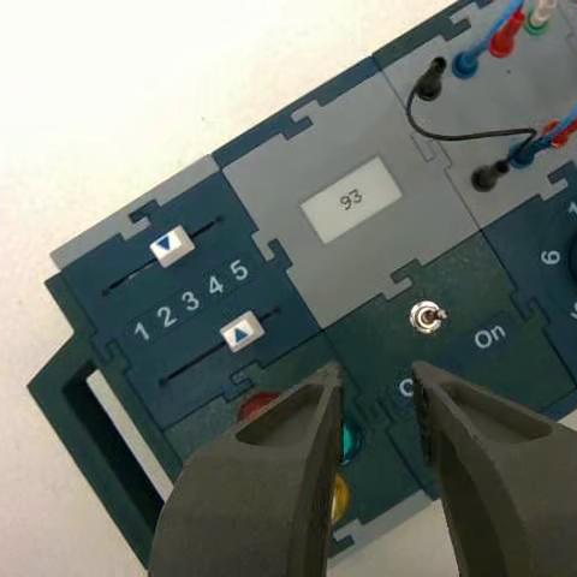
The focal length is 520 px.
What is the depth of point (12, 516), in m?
0.35
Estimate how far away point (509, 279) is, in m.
0.27
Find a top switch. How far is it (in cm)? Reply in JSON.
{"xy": [174, 245], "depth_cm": 25.1}
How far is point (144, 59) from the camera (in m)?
0.35
